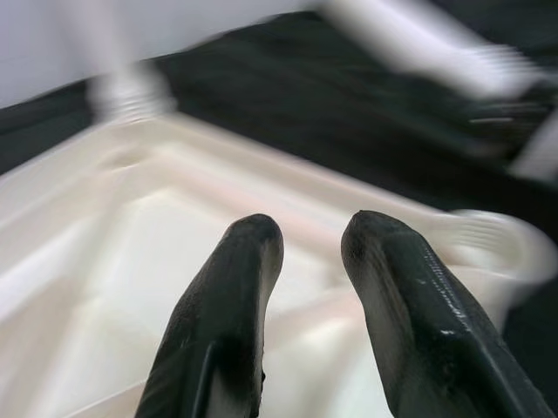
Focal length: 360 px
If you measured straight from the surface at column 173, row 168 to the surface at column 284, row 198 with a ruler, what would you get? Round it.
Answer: They're about 0.11 meters apart.
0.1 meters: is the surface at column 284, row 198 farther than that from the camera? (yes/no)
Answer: yes
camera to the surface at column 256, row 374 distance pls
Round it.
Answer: About 0.06 meters from the camera.
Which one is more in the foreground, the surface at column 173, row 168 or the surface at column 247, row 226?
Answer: The surface at column 247, row 226, by the look of it.
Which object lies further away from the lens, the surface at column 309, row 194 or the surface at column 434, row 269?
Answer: The surface at column 309, row 194 is further away.
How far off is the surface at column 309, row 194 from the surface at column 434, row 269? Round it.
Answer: Roughly 0.23 meters.
